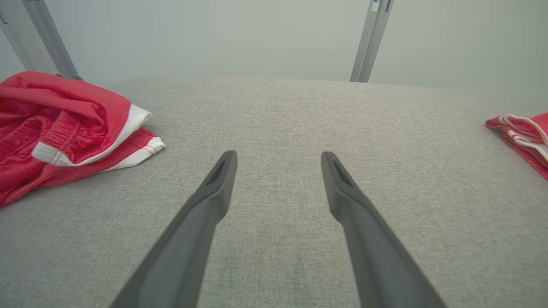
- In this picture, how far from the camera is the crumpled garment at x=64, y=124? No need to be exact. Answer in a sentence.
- The distance from the camera to the crumpled garment at x=64, y=124 comes out to 16 cm.
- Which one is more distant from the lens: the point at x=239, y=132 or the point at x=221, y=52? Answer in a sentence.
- Ranking the point at x=239, y=132 and the point at x=221, y=52 by depth, the farther comes out as the point at x=221, y=52.
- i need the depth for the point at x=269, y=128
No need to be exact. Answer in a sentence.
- The z-distance from the camera to the point at x=269, y=128 is 26 cm.
